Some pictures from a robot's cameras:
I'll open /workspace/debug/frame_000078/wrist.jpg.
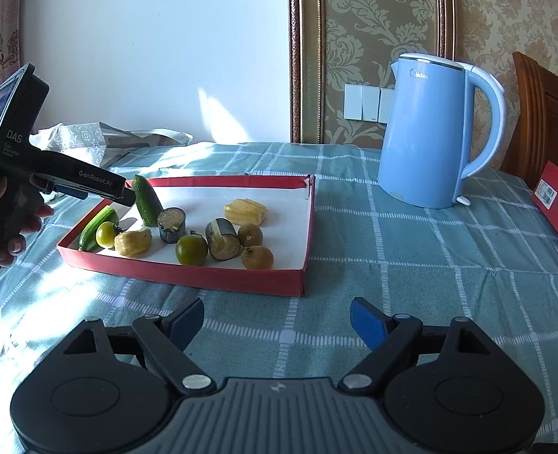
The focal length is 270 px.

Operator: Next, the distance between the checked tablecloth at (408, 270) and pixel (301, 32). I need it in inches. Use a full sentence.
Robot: As the crow flies, the checked tablecloth at (408, 270) to pixel (301, 32) is 22.1 inches.
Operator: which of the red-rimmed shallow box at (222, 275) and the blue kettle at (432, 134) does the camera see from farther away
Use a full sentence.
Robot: Comparing the red-rimmed shallow box at (222, 275) with the blue kettle at (432, 134), the object at greater depth is the blue kettle.
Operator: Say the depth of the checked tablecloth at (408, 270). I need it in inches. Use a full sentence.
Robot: In camera coordinates, the checked tablecloth at (408, 270) has a depth of 10.8 inches.
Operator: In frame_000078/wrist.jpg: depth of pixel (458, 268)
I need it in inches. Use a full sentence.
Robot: From the lens, pixel (458, 268) is about 10.6 inches away.
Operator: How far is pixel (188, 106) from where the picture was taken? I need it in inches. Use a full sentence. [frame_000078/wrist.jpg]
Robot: The distance from the camera to pixel (188, 106) is 30.0 inches.
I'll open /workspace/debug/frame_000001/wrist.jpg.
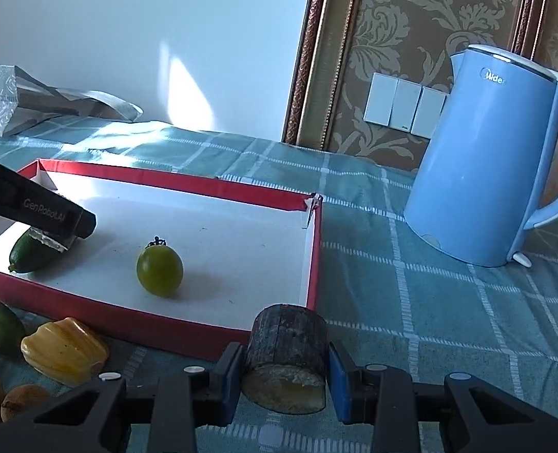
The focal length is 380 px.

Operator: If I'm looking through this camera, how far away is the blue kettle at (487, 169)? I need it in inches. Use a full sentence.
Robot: In camera coordinates, the blue kettle at (487, 169) has a depth of 14.1 inches.
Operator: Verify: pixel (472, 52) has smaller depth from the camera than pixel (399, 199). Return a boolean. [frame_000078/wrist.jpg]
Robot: False
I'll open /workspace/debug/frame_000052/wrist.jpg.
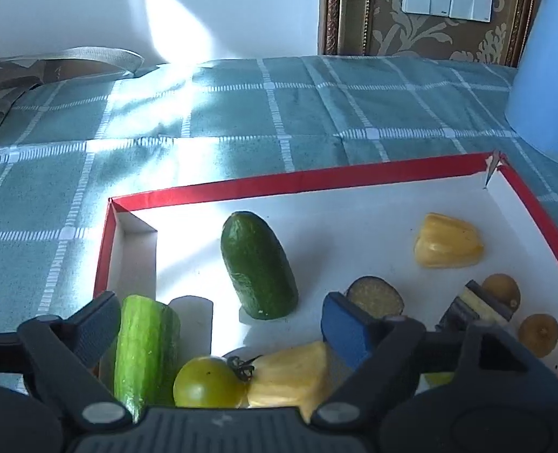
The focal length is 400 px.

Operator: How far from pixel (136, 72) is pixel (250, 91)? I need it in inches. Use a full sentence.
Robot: The Euclidean distance from pixel (250, 91) to pixel (136, 72) measures 6.1 inches.
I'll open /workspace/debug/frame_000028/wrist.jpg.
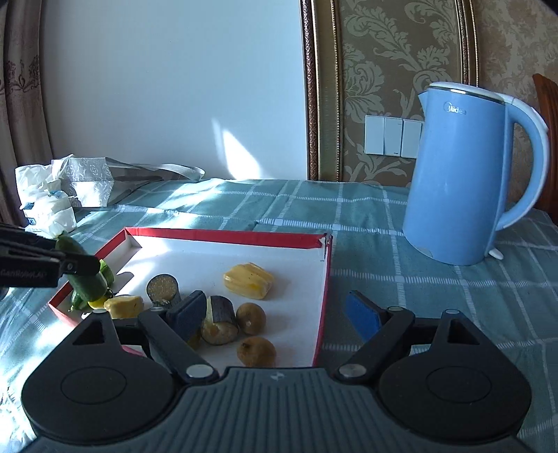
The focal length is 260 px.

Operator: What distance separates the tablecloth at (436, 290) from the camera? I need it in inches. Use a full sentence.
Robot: The photo places the tablecloth at (436, 290) at a depth of 10.3 inches.
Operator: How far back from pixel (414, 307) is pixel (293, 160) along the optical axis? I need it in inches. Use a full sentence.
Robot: The front-to-back separation from pixel (414, 307) back to pixel (293, 160) is 17.1 inches.
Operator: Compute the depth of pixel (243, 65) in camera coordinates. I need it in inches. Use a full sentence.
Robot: The distance from the camera to pixel (243, 65) is 22.7 inches.
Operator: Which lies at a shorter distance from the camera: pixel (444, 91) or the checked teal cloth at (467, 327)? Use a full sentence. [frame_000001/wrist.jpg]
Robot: Of the checked teal cloth at (467, 327) and pixel (444, 91), the one nearer the lens is the checked teal cloth at (467, 327).
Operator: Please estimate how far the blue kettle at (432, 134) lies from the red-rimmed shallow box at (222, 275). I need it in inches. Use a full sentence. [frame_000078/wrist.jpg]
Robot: The estimated distance from the red-rimmed shallow box at (222, 275) to the blue kettle at (432, 134) is 13.5 inches.
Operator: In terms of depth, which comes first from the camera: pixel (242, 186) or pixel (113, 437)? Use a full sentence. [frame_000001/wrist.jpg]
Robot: Of the two, pixel (242, 186) and pixel (113, 437), the one nearest the camera is pixel (113, 437).
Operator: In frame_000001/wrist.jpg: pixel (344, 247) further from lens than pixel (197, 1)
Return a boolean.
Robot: False
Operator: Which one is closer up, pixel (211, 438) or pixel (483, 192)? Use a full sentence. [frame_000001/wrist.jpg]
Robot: Of pixel (211, 438) and pixel (483, 192), the lower depth value goes to pixel (211, 438).
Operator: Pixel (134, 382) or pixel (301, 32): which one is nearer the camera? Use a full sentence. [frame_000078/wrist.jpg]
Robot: When pixel (134, 382) and pixel (301, 32) are compared by distance to the camera, the closer is pixel (134, 382).
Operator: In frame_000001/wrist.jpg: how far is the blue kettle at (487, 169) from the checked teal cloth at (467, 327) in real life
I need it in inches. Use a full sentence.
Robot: Taking depth into account, the checked teal cloth at (467, 327) and the blue kettle at (487, 169) are 6.8 inches apart.
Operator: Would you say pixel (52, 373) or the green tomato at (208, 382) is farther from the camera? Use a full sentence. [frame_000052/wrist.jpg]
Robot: In terms of distance to the camera, between pixel (52, 373) and the green tomato at (208, 382) the larger belongs to the green tomato at (208, 382).
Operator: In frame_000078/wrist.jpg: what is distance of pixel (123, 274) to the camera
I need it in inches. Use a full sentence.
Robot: Seen from the camera, pixel (123, 274) lies at a depth of 10.6 inches.
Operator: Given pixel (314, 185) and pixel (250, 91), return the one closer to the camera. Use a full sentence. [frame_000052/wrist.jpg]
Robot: In the comparison between pixel (314, 185) and pixel (250, 91), the closer to the camera is pixel (314, 185).
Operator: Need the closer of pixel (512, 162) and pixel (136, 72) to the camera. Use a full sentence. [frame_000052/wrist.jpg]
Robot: Depth-wise, of pixel (512, 162) and pixel (136, 72), the nearer is pixel (512, 162).
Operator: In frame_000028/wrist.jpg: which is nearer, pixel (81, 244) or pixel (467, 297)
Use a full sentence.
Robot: Between pixel (467, 297) and pixel (81, 244), the nearer to the camera turns out to be pixel (467, 297).
